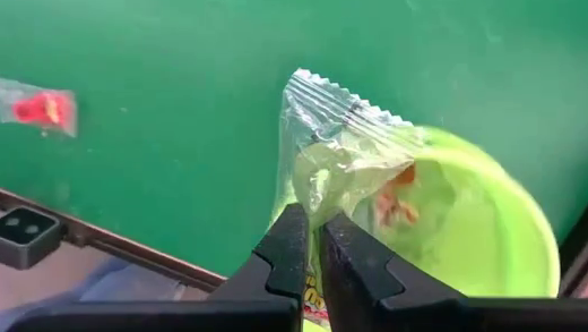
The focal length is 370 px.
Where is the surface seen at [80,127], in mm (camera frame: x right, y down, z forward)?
(-182, -33, 308)

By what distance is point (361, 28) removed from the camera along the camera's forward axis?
0.261 m

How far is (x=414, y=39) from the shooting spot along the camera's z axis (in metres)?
0.259

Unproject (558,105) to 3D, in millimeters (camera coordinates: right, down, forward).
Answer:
(186, -42, 262)

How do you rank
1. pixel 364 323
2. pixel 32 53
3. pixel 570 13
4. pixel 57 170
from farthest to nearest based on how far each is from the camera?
pixel 57 170, pixel 32 53, pixel 570 13, pixel 364 323

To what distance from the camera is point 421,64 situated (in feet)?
0.865

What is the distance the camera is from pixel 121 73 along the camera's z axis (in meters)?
0.290

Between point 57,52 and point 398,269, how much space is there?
326 millimetres

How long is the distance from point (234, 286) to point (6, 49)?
345 millimetres

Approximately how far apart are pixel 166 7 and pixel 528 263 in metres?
0.286

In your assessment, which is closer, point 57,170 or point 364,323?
point 364,323

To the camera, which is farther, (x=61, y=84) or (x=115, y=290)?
(x=115, y=290)

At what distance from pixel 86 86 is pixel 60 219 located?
0.414ft

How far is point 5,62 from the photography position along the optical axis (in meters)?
0.298

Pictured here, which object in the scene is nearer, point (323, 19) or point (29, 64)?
point (323, 19)

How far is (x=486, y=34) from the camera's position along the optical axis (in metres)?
0.253

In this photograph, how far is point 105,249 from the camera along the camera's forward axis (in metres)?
0.339

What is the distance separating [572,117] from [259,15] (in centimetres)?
23.5

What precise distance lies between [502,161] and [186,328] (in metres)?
0.295

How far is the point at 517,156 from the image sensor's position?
27.6 cm

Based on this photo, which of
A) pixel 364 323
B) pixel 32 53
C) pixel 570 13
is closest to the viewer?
pixel 364 323

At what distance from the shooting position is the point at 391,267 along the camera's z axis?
6.9 cm

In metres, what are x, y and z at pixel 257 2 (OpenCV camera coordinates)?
(-0.027, -0.117, 0.264)
